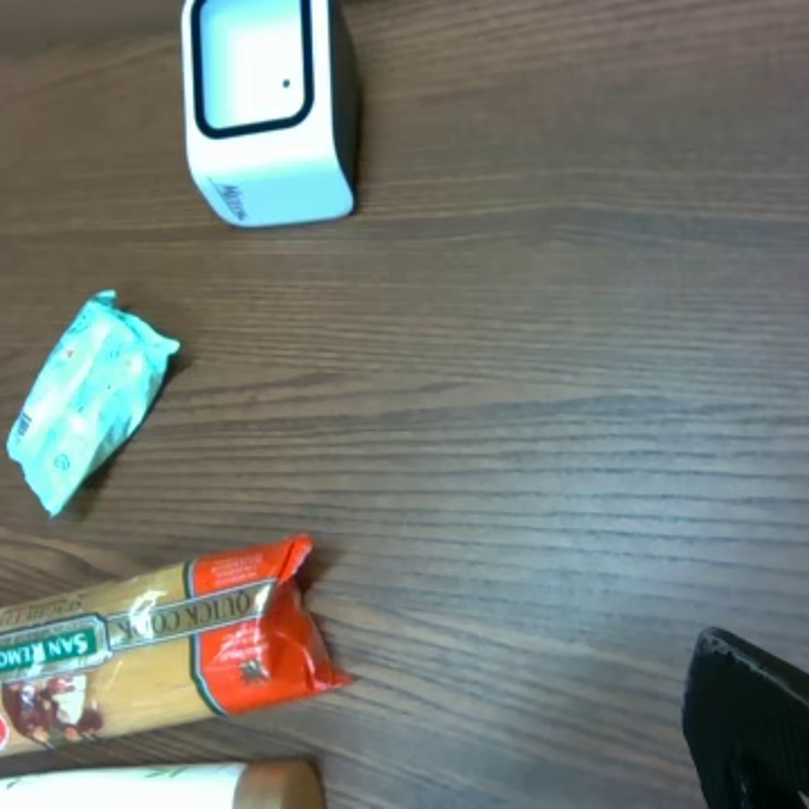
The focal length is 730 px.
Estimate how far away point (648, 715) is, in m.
0.314
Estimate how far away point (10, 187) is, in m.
0.552
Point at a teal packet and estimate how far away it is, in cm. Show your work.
Location: (97, 383)
Opposite edges: (27, 483), (142, 322)
Apparent size = sqrt((142 - 27)^2 + (483 - 322)^2) = 198 px
Actual size ≈ 12.2 cm
Depth = focal length * actual size / apparent size = 730 * 12.2 / 198 = 45.0 cm
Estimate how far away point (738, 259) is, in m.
0.351
